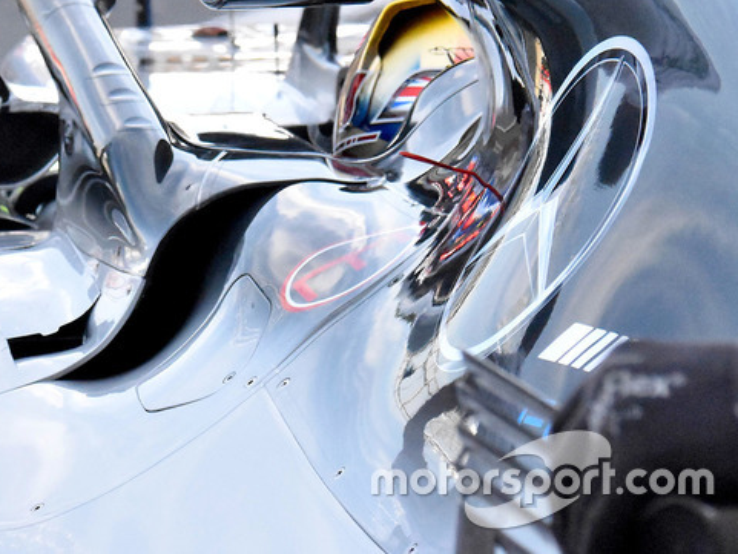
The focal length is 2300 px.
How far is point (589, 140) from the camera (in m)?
1.353
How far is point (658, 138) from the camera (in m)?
1.302
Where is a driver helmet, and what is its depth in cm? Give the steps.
Location: (396, 74)
Edge pixels: (341, 155), (442, 3)
Span in the image = √((442 − 341)² + (155 − 3)²) = 182 px
Actual span ≈ 14.7 cm
Distance = focal length × actual span / span in the image = 2300 × 14.7 / 182 = 185.8 cm
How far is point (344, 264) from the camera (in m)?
1.499
